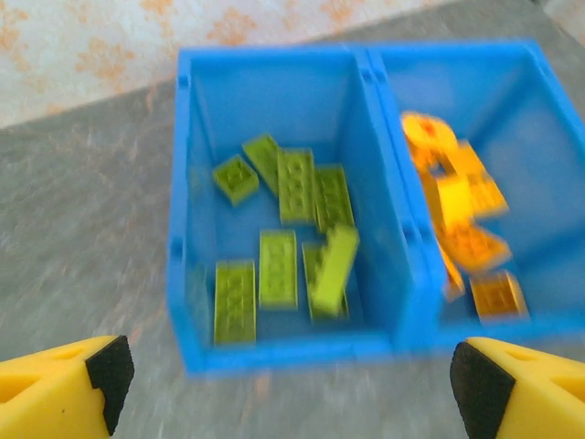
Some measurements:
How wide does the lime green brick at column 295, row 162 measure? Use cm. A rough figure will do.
3 centimetres.
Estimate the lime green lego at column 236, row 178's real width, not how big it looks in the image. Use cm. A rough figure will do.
4 centimetres.
